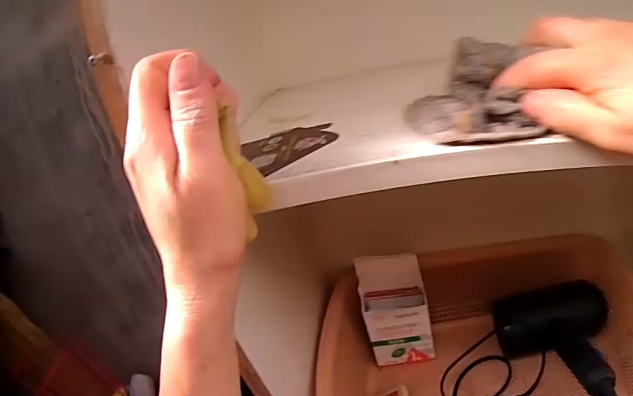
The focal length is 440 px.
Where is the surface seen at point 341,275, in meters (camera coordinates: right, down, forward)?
(0.031, 0.095, 0.546)

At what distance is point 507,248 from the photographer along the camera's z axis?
0.521m

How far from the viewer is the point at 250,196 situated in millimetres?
236

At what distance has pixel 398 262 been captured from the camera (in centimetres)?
52.2

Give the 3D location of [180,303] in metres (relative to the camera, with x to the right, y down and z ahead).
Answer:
(-0.073, 0.049, 0.221)

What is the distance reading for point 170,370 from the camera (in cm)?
22.9

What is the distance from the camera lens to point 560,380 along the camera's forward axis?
0.439 metres

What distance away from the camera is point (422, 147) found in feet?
0.796

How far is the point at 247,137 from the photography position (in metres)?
0.361

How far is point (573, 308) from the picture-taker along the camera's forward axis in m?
0.466

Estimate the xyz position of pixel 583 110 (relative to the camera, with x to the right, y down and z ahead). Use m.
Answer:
(0.125, -0.050, 0.188)

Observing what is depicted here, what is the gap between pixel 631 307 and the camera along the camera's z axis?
410 mm
